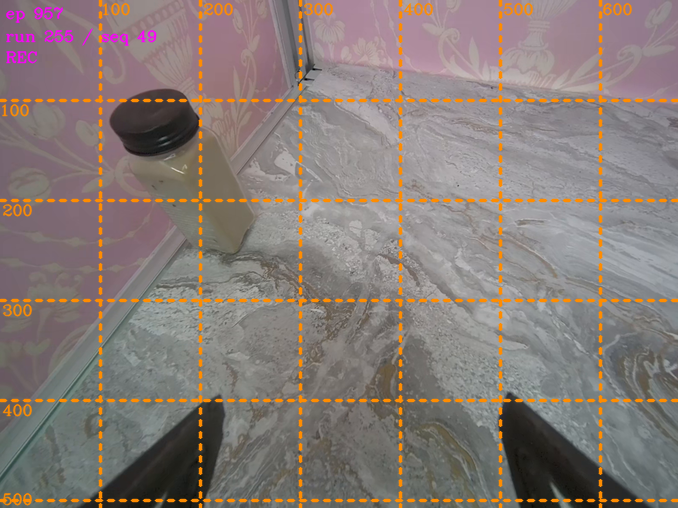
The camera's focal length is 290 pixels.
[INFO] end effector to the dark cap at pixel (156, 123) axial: 106 mm
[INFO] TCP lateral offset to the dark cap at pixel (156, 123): left: 109 mm
